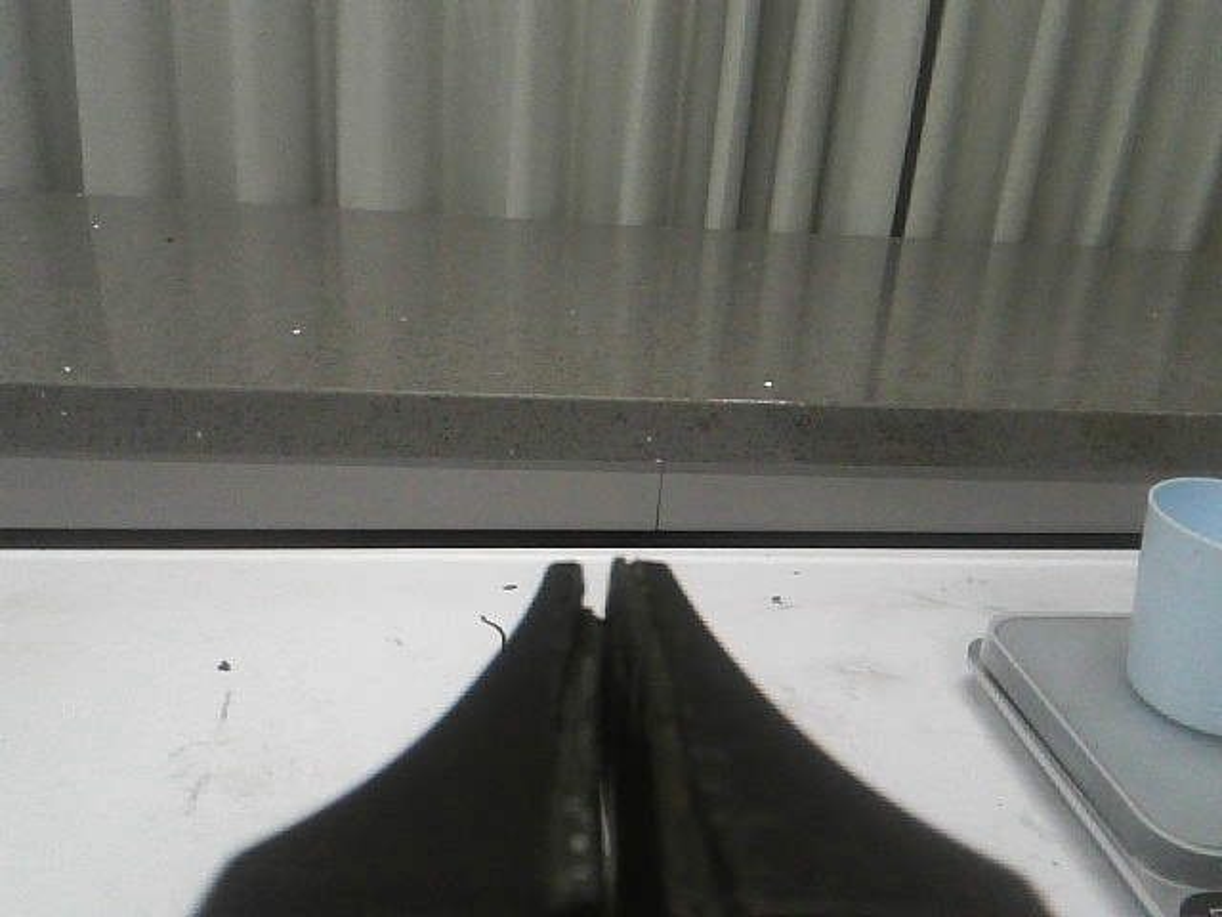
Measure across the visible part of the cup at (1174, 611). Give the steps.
Actual size: about 9.5 cm
Edge pixels: (1174, 480), (1174, 719)
Size in the image = 719 - 480 = 239 px
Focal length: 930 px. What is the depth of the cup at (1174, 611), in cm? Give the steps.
Distance = focal length * actual size / size in the image = 930 * 9.5 / 239 = 37.0 cm
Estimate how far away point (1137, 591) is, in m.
0.386
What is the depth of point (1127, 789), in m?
0.339
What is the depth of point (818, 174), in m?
1.065
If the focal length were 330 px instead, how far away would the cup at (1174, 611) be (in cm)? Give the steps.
Distance = focal length * actual size / size in the image = 330 * 9.5 / 239 = 13.1 cm
